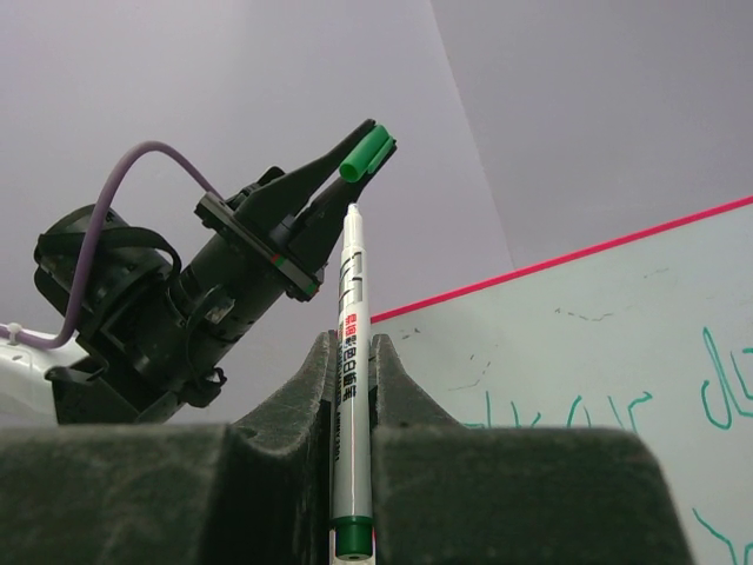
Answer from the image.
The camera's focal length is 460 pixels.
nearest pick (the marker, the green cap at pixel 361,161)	marker
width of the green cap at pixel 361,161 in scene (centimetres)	1.5
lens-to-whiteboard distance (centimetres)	34.4
